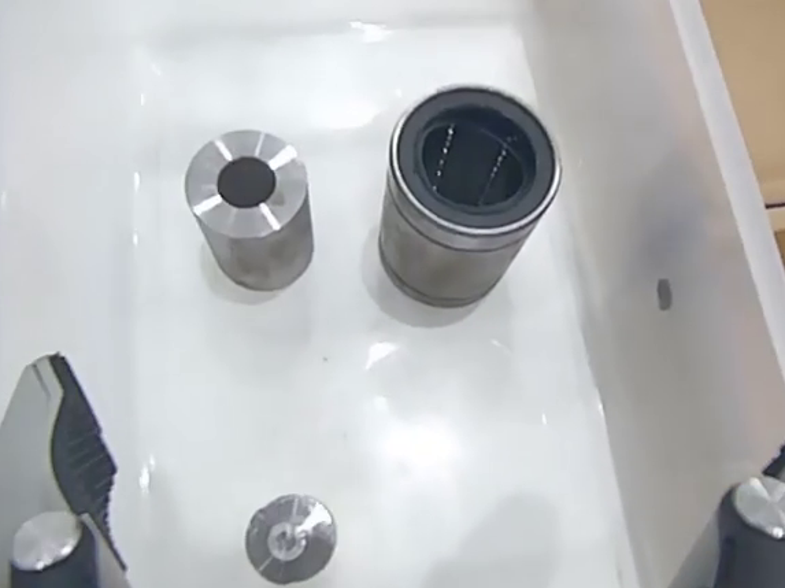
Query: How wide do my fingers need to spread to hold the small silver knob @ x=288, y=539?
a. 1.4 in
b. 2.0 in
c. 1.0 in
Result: c.
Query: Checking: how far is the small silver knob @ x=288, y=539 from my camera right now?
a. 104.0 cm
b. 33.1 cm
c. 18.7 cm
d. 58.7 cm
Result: c.
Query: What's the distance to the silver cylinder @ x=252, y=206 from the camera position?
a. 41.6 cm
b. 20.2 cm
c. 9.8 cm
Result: b.
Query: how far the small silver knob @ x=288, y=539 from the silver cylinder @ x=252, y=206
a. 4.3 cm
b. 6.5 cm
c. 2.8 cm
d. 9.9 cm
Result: d.
